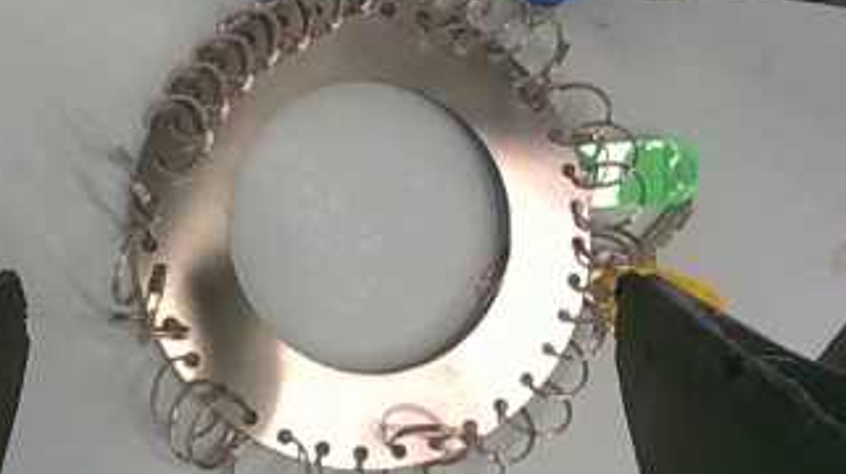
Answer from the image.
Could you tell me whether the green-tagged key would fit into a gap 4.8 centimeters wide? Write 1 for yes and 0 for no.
1
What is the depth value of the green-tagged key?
The depth is 33.2 centimeters.
